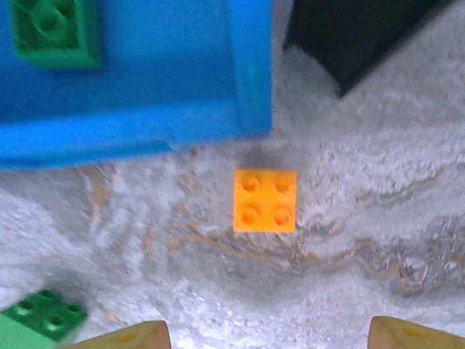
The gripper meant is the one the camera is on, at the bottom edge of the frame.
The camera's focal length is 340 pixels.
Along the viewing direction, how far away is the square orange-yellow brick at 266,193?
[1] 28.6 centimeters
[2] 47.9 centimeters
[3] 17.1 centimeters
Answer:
3
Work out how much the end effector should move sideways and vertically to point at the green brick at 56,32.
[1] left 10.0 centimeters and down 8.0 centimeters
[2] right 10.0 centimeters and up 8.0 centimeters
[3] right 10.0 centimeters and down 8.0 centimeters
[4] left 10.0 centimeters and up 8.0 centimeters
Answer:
4
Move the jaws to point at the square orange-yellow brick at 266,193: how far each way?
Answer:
Left 0.1 centimeters and up 0.5 centimeters
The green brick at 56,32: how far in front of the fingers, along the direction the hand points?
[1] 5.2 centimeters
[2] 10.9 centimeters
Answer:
2
